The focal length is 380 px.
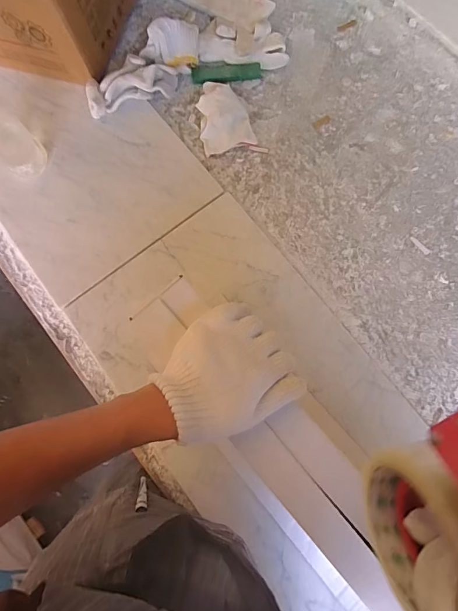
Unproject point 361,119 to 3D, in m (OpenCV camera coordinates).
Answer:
(0.216, -0.303, 0.614)

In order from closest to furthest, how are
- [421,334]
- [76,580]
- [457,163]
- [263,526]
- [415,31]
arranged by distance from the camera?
[76,580]
[263,526]
[421,334]
[457,163]
[415,31]

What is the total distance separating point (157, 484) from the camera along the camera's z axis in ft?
1.663

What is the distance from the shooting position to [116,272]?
0.560m

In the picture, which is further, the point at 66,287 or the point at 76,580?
the point at 66,287

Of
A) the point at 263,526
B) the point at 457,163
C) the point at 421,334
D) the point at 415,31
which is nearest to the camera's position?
the point at 263,526

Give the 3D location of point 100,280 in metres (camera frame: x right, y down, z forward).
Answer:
(-0.191, -0.037, 0.558)

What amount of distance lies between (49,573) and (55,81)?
2.280ft

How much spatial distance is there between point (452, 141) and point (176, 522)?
0.664m

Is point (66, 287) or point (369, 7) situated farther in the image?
point (369, 7)

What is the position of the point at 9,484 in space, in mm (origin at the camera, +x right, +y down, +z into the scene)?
(-160, 130, 274)

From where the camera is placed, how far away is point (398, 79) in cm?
62.9

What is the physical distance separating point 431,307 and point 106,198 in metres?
0.514

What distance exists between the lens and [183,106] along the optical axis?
630 mm

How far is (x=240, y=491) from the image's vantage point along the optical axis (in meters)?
0.481

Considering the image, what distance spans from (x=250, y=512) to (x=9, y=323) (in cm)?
127.0

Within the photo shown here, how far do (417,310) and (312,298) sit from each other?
5.96 inches

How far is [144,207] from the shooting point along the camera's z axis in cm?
58.0

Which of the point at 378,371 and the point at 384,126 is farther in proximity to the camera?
the point at 384,126

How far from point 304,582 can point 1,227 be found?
65.6 centimetres

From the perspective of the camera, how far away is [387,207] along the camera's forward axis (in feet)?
1.889

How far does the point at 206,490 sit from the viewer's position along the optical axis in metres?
0.488

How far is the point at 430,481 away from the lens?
0.200 m
